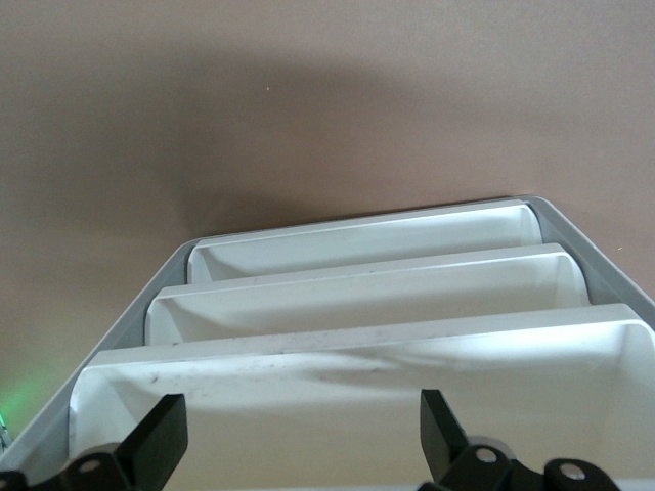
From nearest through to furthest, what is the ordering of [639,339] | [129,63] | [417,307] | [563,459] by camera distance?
[563,459], [639,339], [417,307], [129,63]

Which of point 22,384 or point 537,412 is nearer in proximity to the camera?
point 537,412

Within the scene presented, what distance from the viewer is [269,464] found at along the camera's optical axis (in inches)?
8.16

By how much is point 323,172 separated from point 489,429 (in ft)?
0.647

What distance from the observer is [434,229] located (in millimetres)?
288

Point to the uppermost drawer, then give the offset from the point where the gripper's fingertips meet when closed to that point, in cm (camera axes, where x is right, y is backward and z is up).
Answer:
[357, 374], offset (2.2, -1.2, 0.7)

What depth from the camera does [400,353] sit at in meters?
0.169

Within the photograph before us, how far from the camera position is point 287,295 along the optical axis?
246 mm

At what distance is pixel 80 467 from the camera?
0.101m

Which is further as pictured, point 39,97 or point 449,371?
point 39,97

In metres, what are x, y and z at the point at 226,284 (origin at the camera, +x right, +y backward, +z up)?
(-0.066, -0.253, -0.022)

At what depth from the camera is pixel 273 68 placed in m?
0.262

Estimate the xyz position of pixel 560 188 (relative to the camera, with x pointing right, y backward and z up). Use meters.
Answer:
(0.166, -0.284, 0.044)

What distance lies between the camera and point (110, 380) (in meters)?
0.195

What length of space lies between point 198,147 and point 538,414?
27.2 cm

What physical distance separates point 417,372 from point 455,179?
6.47 inches

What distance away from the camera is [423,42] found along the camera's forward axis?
24.6cm

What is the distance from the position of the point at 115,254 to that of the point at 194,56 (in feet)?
0.619
